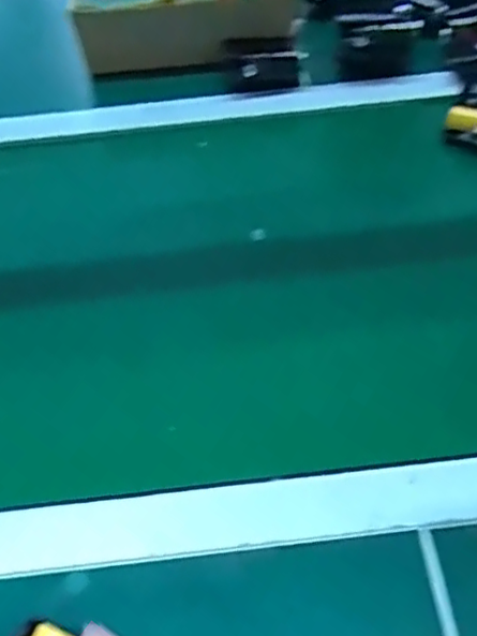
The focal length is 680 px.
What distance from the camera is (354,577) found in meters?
0.40

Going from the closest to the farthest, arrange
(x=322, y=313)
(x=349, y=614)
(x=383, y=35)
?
1. (x=349, y=614)
2. (x=322, y=313)
3. (x=383, y=35)

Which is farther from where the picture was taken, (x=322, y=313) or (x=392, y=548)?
(x=322, y=313)

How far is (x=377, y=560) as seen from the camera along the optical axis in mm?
402

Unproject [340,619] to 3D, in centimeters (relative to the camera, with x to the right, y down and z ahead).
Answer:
(5.9, 17.4, 39.0)

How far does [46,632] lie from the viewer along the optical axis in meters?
0.36

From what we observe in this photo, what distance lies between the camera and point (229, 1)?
691mm

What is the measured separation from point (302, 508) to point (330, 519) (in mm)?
18

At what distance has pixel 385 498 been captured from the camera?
16.69 inches

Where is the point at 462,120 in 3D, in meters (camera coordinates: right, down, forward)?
(0.212, -0.186, 0.640)

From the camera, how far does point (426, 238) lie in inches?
21.09

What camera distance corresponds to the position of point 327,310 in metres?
0.51

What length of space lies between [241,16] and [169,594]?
0.56 m

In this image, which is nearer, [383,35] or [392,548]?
[392,548]

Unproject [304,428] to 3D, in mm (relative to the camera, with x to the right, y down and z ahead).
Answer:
(50, 84, 513)

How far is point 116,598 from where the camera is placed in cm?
40.4

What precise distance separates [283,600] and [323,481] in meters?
0.08

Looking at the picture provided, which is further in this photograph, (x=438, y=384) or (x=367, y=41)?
(x=367, y=41)

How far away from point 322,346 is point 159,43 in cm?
39.7

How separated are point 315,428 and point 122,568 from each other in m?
0.18

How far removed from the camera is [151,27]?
0.70m

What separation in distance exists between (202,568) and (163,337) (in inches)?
7.45

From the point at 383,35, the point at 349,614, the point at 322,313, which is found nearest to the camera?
the point at 349,614
